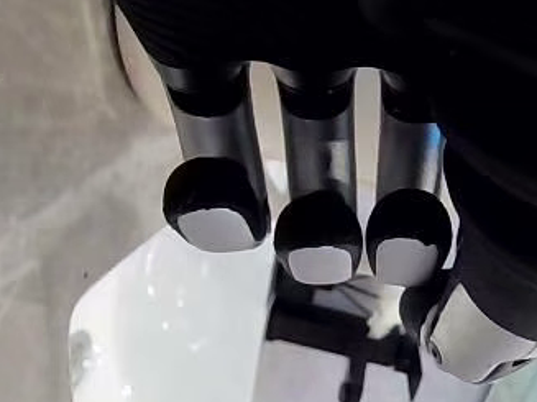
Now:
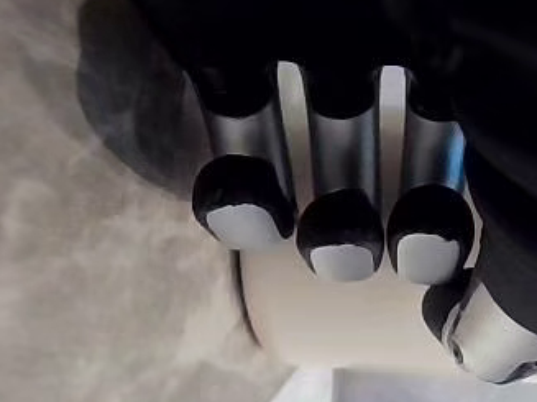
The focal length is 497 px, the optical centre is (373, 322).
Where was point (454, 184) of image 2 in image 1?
on the gripper
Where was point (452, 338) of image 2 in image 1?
on the gripper
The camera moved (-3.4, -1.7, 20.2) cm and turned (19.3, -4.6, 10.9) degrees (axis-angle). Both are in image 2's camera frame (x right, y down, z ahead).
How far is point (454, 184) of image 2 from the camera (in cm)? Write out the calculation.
In image 1: it moves with the camera, so can't triangulate
Depth ~ 11.6 cm
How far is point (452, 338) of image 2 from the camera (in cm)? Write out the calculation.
In image 1: it moves with the camera, so can't triangulate
Depth ~ 12.6 cm
